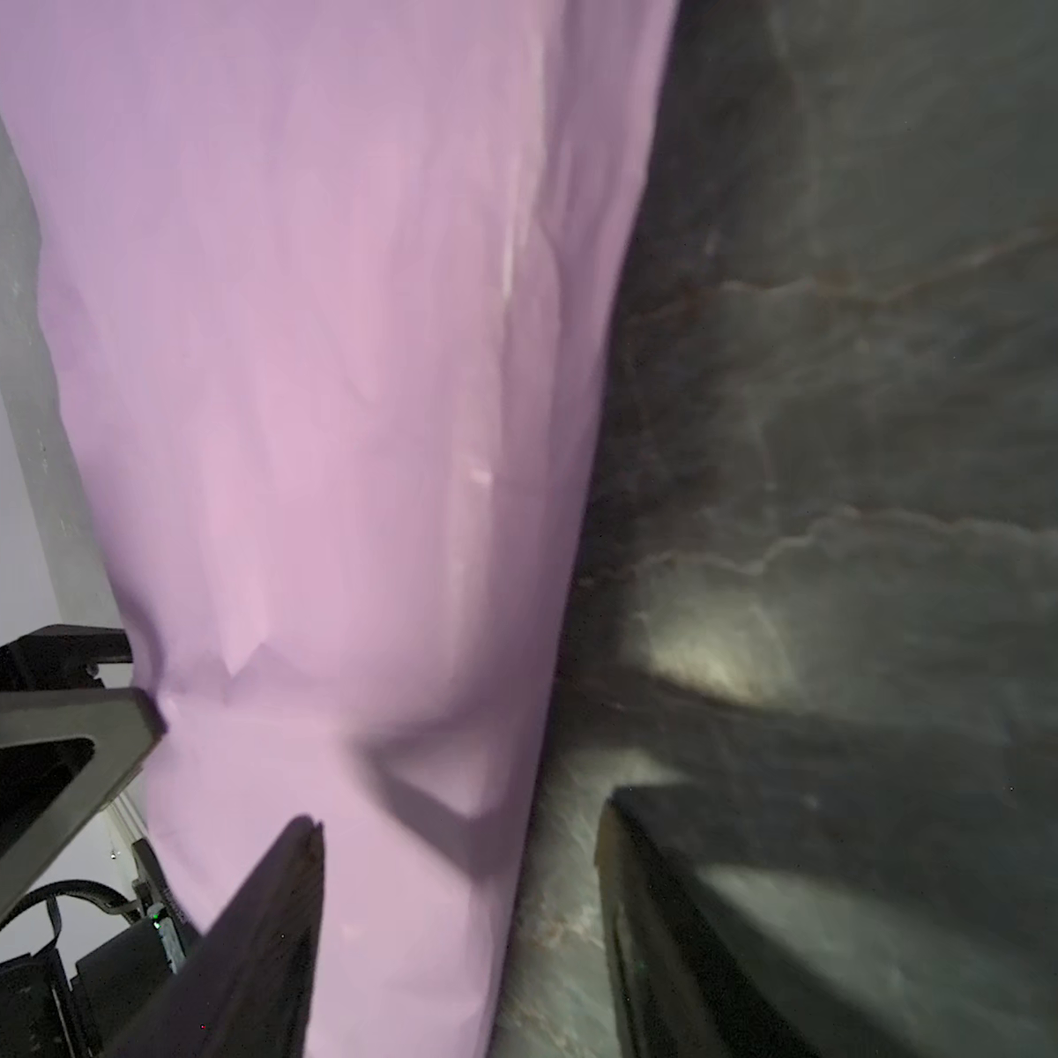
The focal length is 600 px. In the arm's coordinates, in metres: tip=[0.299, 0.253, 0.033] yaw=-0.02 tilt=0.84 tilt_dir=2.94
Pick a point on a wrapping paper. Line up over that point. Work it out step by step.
Wrapping paper: pixel (338, 189)
Where the gripper would land: (495, 816)
Gap right in the image ≈ -0.004 m
Gap up in the image ≈ 0.087 m
Image right, in the arm's axes = (cos(yaw), sin(yaw)) = (cos(-0.02), sin(-0.02)) = (1.000, -0.020)
Image up, in the arm's axes = (-sin(yaw), cos(yaw)) = (0.020, 1.000)
Move = gap right × image right + gap up × image up = -0.004 × (1.000, -0.020) + 0.087 × (0.020, 1.000) = (-0.002, 0.087) m
Goal = tip + move = (0.299, 0.253) + (-0.002, 0.087) = (0.297, 0.340) m
Distance to move = √((-0.002)² + 0.087²) = 0.087 m
Lined up before moving (within 0.02 m)? 0.087 ≥ 0.02, so no
